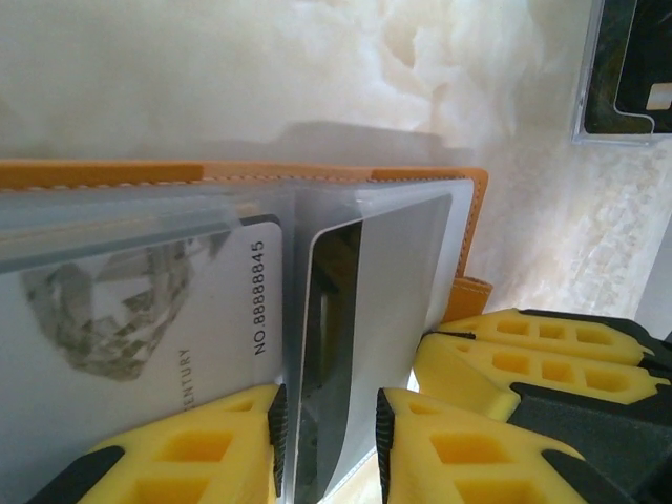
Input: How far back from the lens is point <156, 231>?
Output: Seen from the camera, point <156, 231> lies at a depth of 2.5 in.
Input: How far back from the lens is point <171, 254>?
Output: Seen from the camera, point <171, 254> lies at a depth of 2.6 in.
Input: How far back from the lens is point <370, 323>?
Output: Seen from the camera, point <370, 323> lies at a depth of 4.1 in.
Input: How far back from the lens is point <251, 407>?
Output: Seen from the camera, point <251, 407> lies at a depth of 3.1 in.
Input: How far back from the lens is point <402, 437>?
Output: Seen from the camera, point <402, 437> lies at a depth of 2.7 in.
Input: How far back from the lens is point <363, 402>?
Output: Seen from the camera, point <363, 402> lies at a depth of 4.5 in.
